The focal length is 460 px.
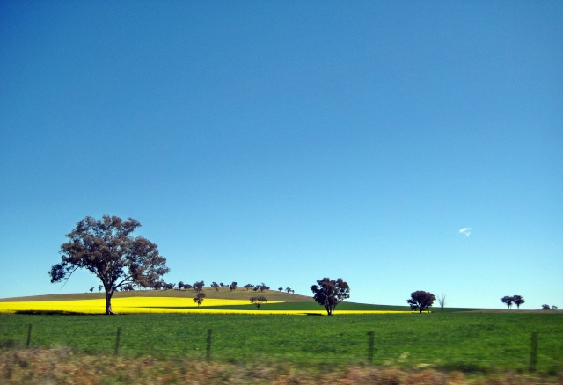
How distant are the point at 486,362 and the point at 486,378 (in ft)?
17.5

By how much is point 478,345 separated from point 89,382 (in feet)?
65.1

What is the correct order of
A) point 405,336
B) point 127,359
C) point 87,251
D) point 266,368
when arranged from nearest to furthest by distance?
point 266,368, point 127,359, point 405,336, point 87,251

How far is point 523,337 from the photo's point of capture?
1132 inches

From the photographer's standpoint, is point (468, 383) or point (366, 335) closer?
point (468, 383)

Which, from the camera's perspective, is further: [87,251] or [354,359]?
[87,251]

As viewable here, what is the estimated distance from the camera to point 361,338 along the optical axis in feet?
98.4

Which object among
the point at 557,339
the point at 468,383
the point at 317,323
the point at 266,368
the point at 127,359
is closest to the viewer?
the point at 468,383

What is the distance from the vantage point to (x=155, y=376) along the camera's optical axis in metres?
12.9

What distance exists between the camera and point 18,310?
69938 millimetres

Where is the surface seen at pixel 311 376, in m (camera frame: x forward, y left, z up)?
(12.18, -0.80, -4.84)

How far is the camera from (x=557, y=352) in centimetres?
1969

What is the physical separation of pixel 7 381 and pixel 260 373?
667 cm

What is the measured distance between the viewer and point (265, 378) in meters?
12.2

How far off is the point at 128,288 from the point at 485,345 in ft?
198

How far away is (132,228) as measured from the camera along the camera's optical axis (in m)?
78.2

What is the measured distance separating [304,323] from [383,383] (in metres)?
43.1

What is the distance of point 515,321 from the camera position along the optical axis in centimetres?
4794

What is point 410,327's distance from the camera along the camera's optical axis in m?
41.6

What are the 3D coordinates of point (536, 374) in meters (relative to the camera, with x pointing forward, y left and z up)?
(12.81, -7.03, -5.04)

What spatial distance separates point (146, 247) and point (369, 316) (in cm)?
3690

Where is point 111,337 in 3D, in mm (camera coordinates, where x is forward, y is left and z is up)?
(30672, 11250, -9622)

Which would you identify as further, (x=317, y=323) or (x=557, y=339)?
(x=317, y=323)
